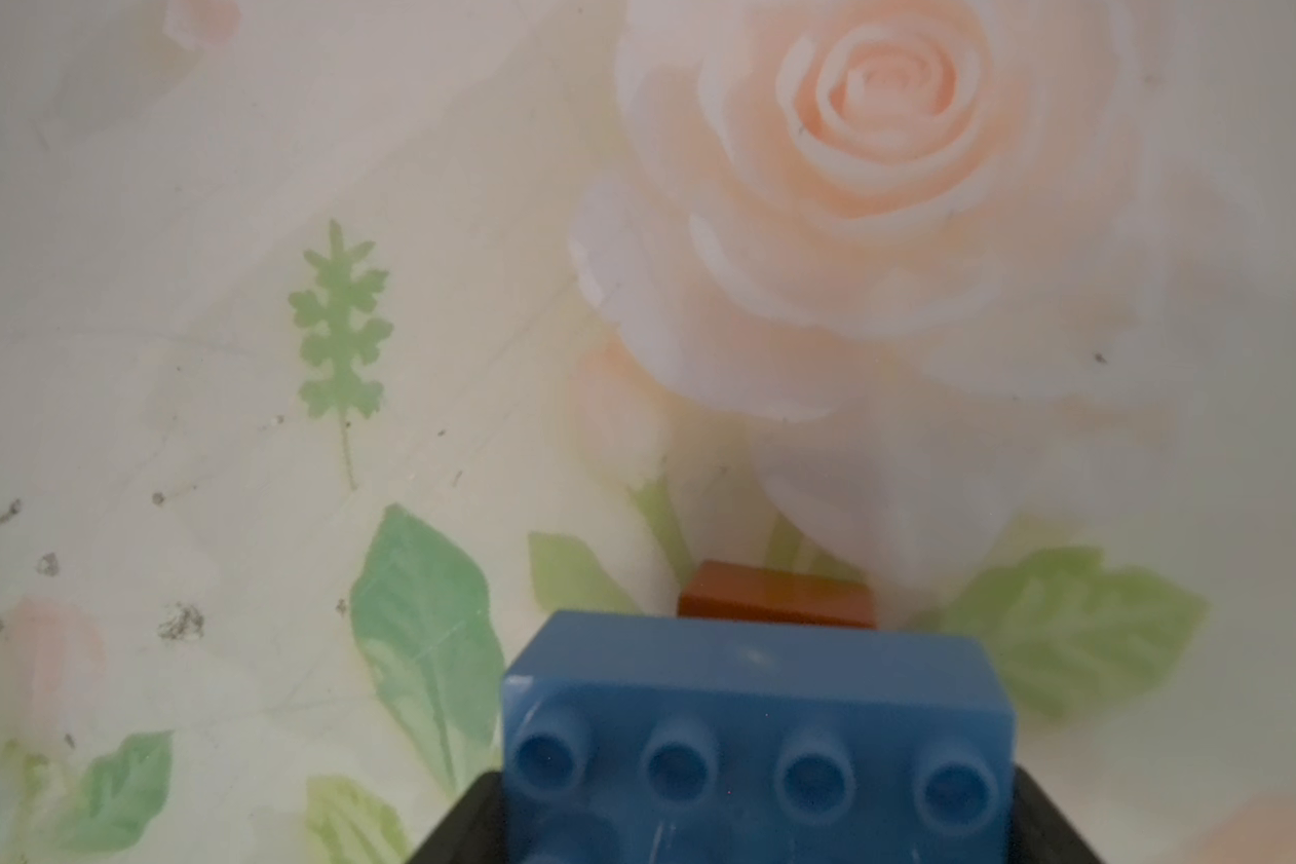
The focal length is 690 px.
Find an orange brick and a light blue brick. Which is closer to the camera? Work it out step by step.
Orange brick: at (728, 593), depth ≈ 12.0 cm
Light blue brick: at (756, 777), depth ≈ 8.3 cm
Comparison: 8.3 < 12.0
Closer: light blue brick
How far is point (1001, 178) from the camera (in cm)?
12.1
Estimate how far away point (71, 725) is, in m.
0.151
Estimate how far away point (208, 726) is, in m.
0.146
